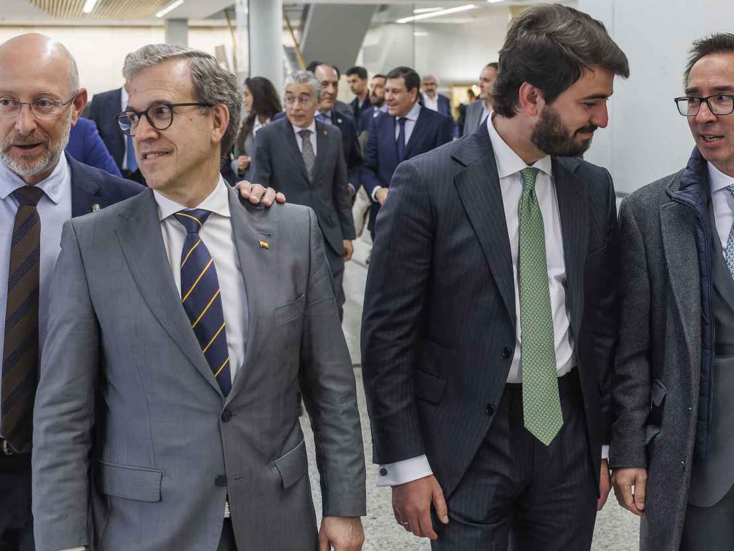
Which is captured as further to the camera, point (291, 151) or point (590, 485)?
point (291, 151)

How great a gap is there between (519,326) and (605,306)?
0.27m

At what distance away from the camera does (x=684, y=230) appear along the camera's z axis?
2.35 meters

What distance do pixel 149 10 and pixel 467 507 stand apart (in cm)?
2223

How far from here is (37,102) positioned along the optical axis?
2115 mm

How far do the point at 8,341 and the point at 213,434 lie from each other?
0.49 meters

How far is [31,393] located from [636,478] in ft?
4.41

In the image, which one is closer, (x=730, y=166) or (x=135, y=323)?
(x=135, y=323)

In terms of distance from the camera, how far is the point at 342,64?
20.7m

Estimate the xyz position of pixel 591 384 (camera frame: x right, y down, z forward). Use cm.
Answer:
(50, 24, 231)

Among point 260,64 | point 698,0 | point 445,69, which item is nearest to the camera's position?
point 698,0

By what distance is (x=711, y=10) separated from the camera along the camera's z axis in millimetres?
4533

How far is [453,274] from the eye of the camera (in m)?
2.27

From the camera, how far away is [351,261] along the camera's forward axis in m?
11.5

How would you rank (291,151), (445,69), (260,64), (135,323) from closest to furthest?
1. (135,323)
2. (291,151)
3. (260,64)
4. (445,69)

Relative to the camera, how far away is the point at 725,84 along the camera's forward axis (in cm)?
235

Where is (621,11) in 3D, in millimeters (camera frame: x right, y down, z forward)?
(1244, -1287, 5064)

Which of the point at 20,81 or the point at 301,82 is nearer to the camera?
the point at 20,81

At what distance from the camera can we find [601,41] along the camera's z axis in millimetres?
2191

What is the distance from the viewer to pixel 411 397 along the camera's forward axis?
2.31m

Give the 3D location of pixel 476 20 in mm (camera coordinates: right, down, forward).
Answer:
(2156, -5019, 20448)

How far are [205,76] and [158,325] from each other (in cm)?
48

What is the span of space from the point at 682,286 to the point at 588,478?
0.48 m
